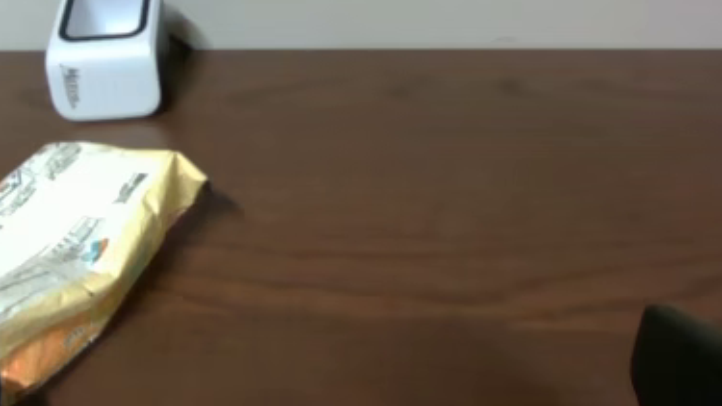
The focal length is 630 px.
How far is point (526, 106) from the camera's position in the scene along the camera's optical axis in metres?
0.49

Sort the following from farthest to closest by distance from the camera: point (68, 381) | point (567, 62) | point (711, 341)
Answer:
point (567, 62) > point (68, 381) > point (711, 341)

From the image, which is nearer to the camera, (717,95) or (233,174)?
(233,174)

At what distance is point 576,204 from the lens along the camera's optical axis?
394 mm

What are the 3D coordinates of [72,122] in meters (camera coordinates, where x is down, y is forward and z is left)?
(-0.065, 0.485, 0.236)

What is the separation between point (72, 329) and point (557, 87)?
1.323ft

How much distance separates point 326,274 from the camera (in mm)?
347

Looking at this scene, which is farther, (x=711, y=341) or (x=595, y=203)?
(x=595, y=203)

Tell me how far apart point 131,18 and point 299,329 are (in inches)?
12.02

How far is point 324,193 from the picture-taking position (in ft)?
1.33

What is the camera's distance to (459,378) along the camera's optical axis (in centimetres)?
29.3

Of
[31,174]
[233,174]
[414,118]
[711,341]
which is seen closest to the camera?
[711,341]

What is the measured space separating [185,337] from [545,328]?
0.575 ft

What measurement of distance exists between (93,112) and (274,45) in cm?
18.9

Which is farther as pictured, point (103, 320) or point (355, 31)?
point (355, 31)

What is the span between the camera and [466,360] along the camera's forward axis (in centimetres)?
30.1

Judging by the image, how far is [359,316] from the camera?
12.68 inches

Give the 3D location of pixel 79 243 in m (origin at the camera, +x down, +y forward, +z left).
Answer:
(0.021, 0.310, 0.144)

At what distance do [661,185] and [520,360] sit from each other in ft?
0.58

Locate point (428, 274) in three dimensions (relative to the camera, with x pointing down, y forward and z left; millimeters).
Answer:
(37, 346, -35)

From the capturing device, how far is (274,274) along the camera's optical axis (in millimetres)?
347

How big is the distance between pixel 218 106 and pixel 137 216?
8.04 inches

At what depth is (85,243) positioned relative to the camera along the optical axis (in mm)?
310
